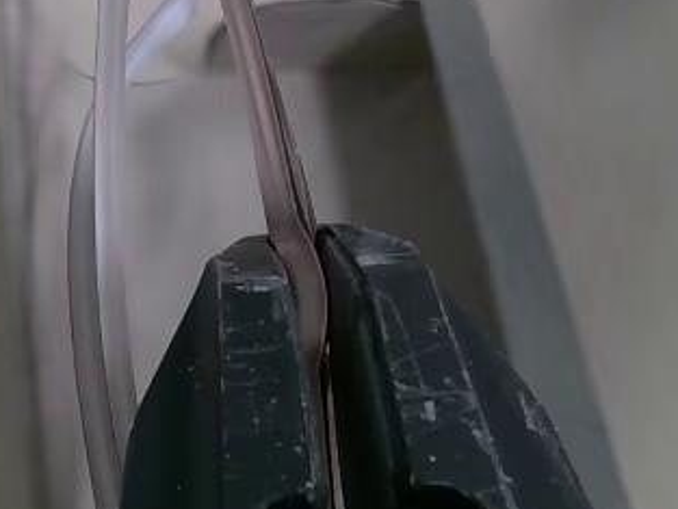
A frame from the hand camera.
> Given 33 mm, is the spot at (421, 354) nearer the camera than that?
No.
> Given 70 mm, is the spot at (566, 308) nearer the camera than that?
No.
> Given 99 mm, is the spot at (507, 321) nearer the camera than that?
No.
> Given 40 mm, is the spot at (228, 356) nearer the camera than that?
No.
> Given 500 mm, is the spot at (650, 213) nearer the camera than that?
Yes.
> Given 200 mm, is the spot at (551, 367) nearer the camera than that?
Yes.
